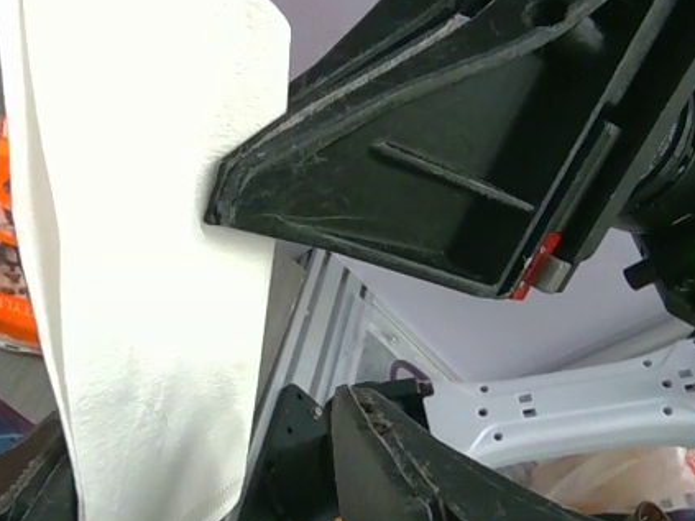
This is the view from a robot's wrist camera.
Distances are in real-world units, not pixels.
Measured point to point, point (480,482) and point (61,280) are 63mm apart.
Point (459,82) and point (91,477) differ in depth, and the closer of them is point (91,477).
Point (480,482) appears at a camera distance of 90mm.
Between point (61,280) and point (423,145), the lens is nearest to point (61,280).
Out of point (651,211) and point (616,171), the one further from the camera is point (651,211).
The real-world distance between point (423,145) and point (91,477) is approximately 98mm.
